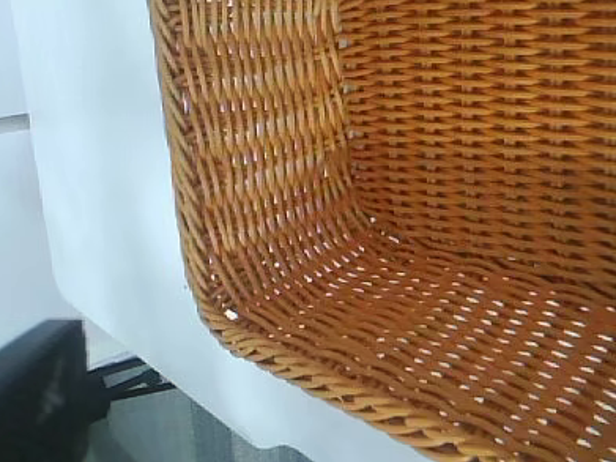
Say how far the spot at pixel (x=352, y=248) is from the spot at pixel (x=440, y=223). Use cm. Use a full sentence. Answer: The spot at pixel (x=440, y=223) lies at a distance from the spot at pixel (x=352, y=248) of about 5.3 centimeters.
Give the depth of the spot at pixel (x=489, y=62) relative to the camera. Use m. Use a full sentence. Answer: From the lens, the spot at pixel (x=489, y=62) is about 0.296 meters away.
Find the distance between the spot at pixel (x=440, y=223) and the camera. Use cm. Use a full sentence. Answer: The camera sees the spot at pixel (x=440, y=223) at a depth of 33.8 centimeters.
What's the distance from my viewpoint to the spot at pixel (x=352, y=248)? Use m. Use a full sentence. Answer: The estimated depth of the spot at pixel (x=352, y=248) from the camera is 0.376 meters.
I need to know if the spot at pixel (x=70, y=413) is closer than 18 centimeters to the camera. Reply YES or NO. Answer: YES
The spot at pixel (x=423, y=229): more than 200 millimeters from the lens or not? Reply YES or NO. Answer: YES
